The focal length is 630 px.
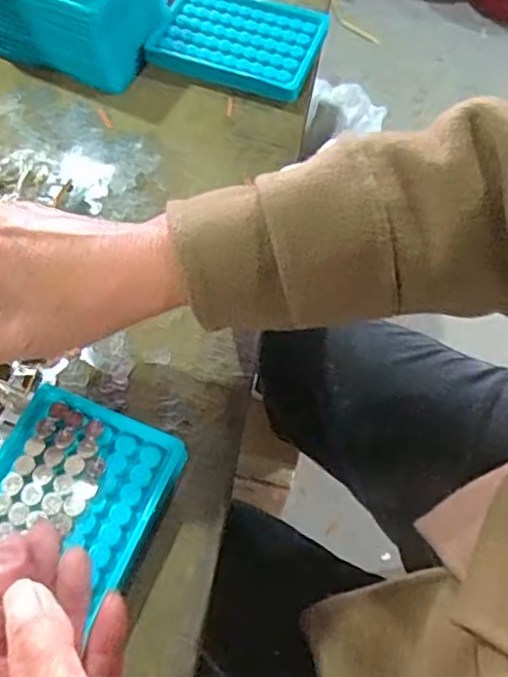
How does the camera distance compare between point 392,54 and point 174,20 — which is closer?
point 174,20

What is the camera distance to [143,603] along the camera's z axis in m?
0.329

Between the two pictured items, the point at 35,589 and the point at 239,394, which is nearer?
the point at 35,589

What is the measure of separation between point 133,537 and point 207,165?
27.2 cm

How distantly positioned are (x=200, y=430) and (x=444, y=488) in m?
0.195

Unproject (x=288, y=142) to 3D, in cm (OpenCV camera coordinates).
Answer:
(2.6, -15.1, 48.4)

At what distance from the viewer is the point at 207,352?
0.401 metres

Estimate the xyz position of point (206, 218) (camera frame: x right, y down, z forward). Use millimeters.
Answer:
(-22, -55, 291)

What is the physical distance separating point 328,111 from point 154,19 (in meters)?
0.613

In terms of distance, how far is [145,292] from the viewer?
0.951 ft

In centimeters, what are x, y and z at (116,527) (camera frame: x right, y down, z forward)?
(-7.3, 10.0, 33.8)

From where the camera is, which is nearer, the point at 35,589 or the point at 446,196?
the point at 35,589

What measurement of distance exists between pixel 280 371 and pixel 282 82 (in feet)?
0.741

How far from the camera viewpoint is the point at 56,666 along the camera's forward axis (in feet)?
0.672

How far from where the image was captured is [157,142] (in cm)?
47.8

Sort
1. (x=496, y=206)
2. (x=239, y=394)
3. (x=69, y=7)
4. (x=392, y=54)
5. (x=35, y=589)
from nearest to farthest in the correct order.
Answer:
(x=35, y=589)
(x=496, y=206)
(x=239, y=394)
(x=69, y=7)
(x=392, y=54)

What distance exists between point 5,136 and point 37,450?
0.261 m

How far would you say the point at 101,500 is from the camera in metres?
0.340

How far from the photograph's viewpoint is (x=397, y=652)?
409 mm

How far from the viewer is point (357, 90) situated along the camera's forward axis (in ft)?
3.522

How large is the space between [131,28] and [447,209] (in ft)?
1.046

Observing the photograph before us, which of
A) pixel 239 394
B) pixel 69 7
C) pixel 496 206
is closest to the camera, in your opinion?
pixel 496 206

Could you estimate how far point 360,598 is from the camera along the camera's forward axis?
416mm
